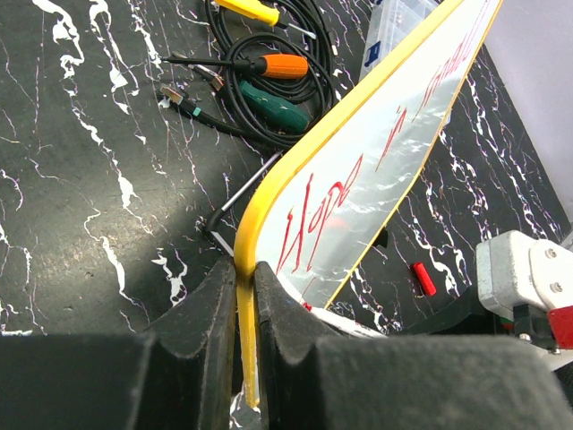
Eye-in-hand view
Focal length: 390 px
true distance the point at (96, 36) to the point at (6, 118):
12 centimetres.
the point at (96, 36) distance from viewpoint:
35 centimetres.
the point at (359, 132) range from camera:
17 centimetres.
